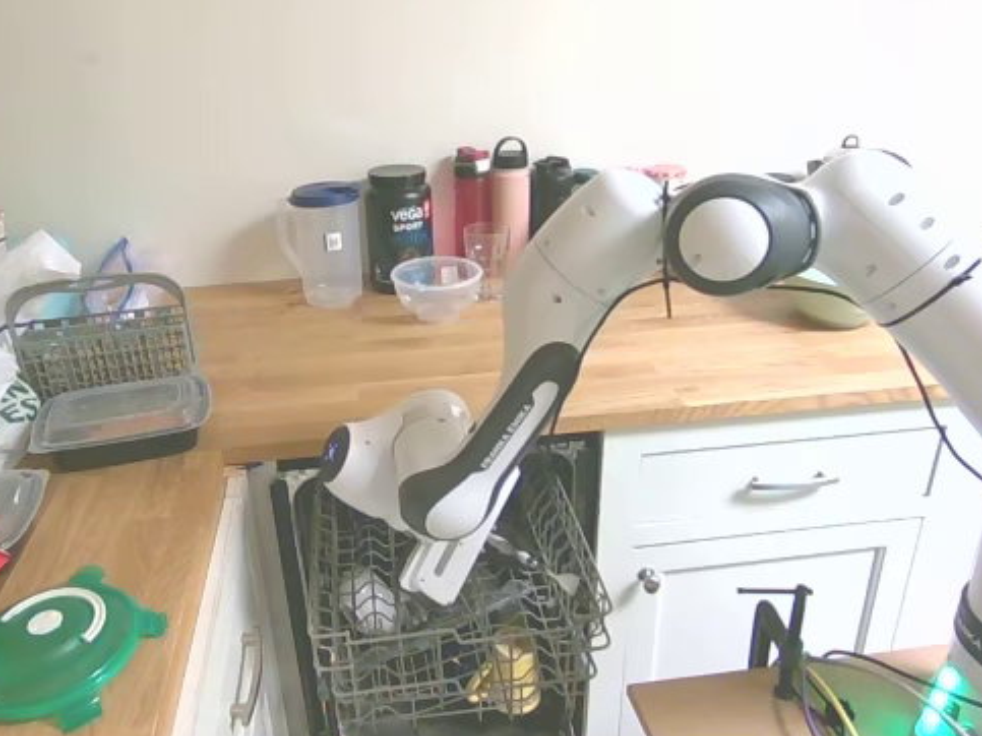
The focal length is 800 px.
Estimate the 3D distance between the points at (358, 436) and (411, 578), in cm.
21.4
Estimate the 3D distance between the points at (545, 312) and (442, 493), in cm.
21.0
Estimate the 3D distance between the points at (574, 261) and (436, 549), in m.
0.429
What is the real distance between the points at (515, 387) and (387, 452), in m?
0.199
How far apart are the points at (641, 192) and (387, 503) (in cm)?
44.1
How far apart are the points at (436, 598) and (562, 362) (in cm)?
39.7
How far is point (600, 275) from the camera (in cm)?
74.5
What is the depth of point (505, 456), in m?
0.799
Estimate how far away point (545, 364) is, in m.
0.762
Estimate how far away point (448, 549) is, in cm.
99.9
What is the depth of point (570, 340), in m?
0.772
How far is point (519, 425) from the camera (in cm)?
78.3
